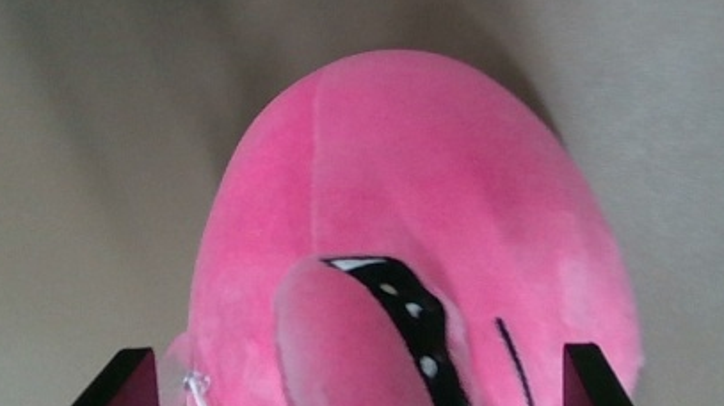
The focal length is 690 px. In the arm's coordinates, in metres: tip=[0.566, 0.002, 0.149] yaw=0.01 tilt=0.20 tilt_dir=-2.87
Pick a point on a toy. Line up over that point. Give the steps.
Toy: at (408, 250)
Going straight down, the gripper lands at: (361, 356)
Error right in the picture: about 0.007 m
Error up in the picture: about 0.018 m
Picture right, in the arm's axes = (cos(yaw), sin(yaw)) = (cos(0.01), sin(0.01)) = (1.000, 0.010)
Picture up, in the arm's axes = (-sin(yaw), cos(yaw)) = (-0.010, 1.000)
Move = error right * picture right + error up * picture up = 0.007 * (1.000, 0.010) + 0.018 * (-0.010, 1.000) = (0.007, 0.018) m
Target = tip + move = (0.566, 0.002) + (0.007, 0.018) = (0.573, 0.020) m
Distance to move = sqrt(0.007^2 + 0.018^2) = 0.019 m
Lined up before the move (within 0.02 m)? 0.019 < 0.02, so yes
